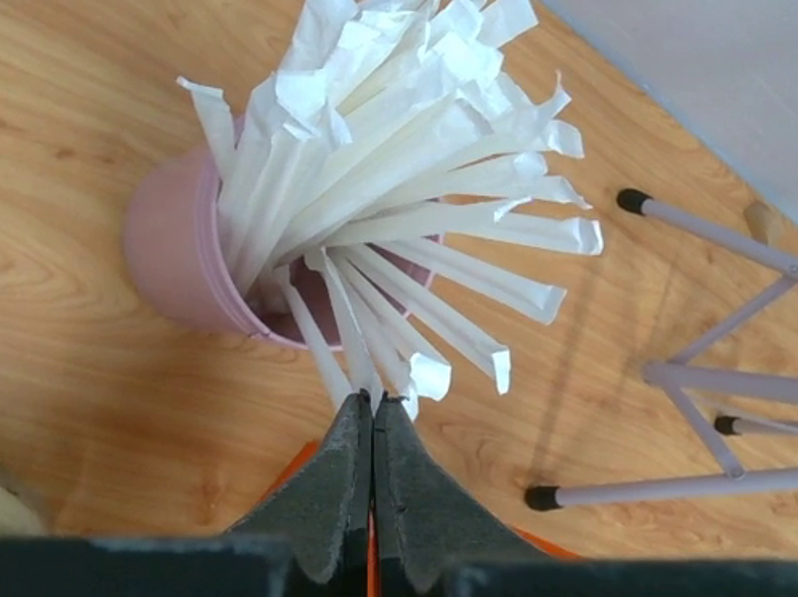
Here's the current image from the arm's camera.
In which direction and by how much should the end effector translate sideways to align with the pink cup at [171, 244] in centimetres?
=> 9.0 left
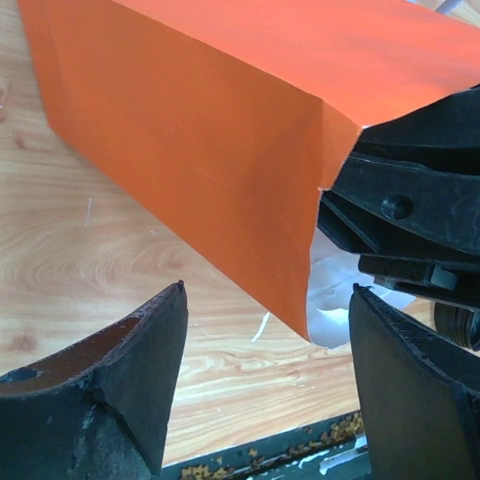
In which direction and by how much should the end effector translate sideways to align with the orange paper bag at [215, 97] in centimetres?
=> 2.0 left
